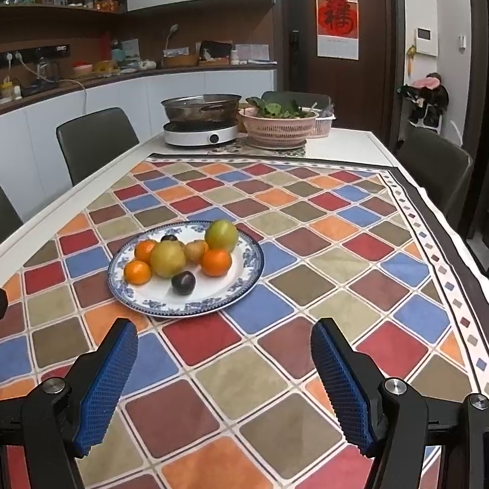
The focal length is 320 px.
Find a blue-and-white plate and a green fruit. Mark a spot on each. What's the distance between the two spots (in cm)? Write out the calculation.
Blue-and-white plate: at (155, 299), depth ≈ 38.1 cm
Green fruit: at (220, 237), depth ≈ 44.6 cm
Gap in the image plane ≈ 11.2 cm
Depth gap = 44.6 - 38.1 = 6.5 cm
Distance = √(gap in the image plane² + depth gap²) = √(11.2² + 6.5²) = 12.9 cm
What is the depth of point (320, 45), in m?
2.042
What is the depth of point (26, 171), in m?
1.097
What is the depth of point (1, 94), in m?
1.191
